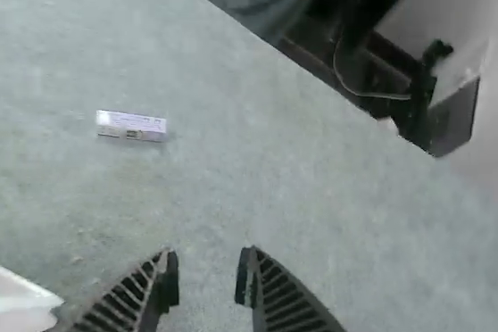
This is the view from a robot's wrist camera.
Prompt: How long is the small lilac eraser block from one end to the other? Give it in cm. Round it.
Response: 6

